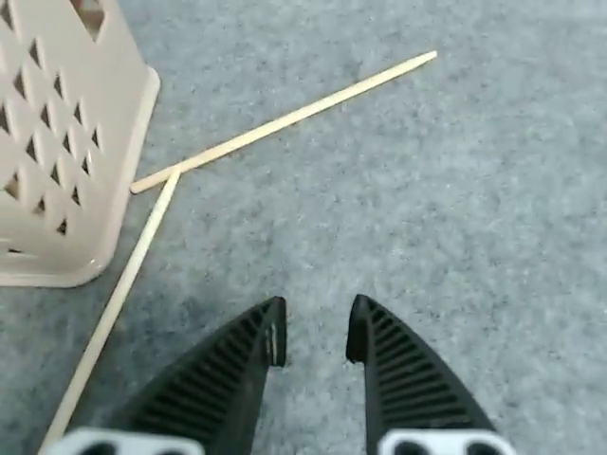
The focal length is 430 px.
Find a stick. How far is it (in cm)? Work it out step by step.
Pixel: (220, 151)
Edge pixels: (131, 190), (437, 53)
Size in pixels = sqrt((437 - 131)**2 + (190 - 53)**2) = 335 px
Actual size ~ 19.6 cm
Distance from the camera = focal length * actual size / size in pixels = 430 * 19.6 / 335 = 25.2 cm
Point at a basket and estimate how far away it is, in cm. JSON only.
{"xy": [79, 89], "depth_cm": 18.8}
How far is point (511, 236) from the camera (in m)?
0.20
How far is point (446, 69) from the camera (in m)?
0.26
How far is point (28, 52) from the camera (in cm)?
15.8
